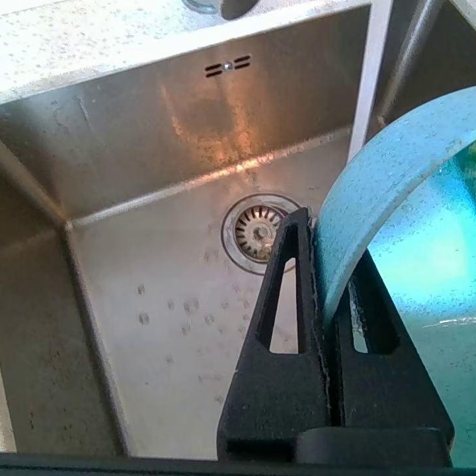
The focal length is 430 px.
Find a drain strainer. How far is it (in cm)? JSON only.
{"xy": [255, 215], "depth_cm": 58.0}
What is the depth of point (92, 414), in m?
0.423
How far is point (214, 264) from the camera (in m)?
0.550
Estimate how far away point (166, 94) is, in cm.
45.6
